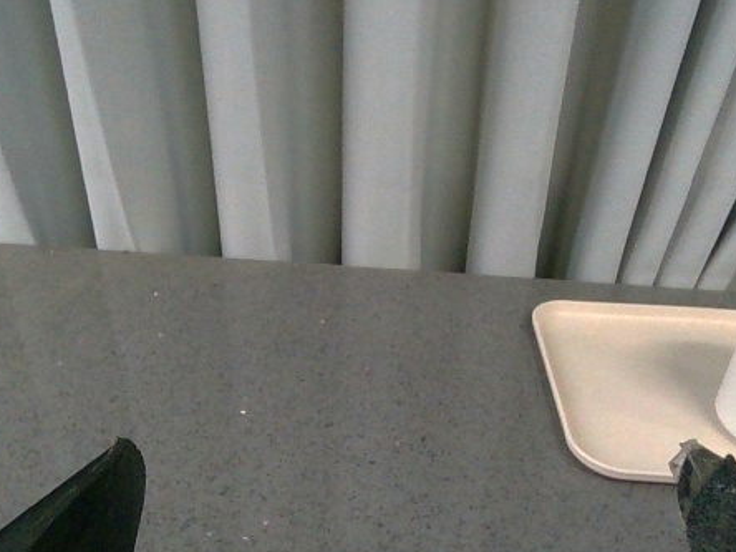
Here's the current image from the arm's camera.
Question: distance camera point column 148, row 527
Report lengths in cm. Digits only.
Answer: 37.1

Question: Calculate the distance from point column 100, row 493 to point column 609, row 133. Report lengths in cm. Digits only.
Answer: 60.7

Question: How far off is point column 635, row 549 from whoever took this picture? Report lengths in cm. Digits only.
Answer: 37.2

Question: How far would I have to move to get from point column 148, row 527 to point column 688, row 360 in a straight line? Report lengths in cm. Digits only.
Answer: 43.9

Question: From the camera's point of view, is point column 277, row 80 or point column 100, row 493 farther away?
Answer: point column 277, row 80

